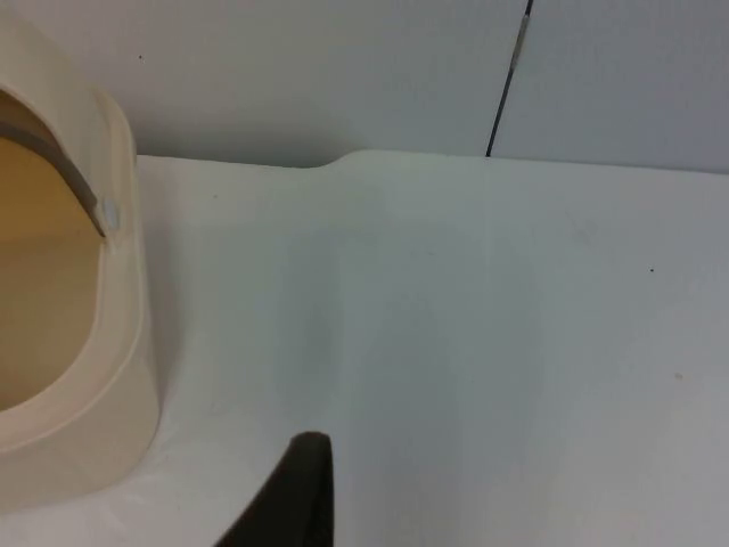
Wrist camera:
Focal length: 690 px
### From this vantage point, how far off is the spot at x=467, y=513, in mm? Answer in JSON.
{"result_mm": 446}

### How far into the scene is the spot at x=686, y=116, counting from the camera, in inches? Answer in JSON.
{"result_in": 22.1}

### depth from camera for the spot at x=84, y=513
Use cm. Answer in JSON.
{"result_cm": 43.9}

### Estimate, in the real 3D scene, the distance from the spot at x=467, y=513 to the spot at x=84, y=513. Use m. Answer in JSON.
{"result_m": 0.241}

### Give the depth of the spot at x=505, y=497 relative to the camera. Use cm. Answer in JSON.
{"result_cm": 45.2}

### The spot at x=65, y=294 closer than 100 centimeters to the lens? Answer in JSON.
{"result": true}

